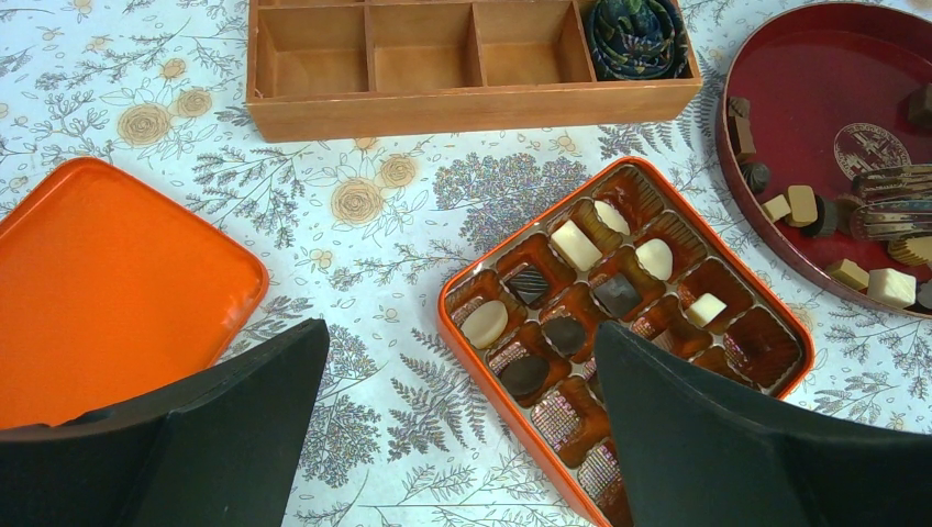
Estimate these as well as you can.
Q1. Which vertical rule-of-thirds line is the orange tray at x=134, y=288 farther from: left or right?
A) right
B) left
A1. A

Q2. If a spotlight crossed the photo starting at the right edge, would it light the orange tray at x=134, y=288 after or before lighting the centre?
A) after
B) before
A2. A

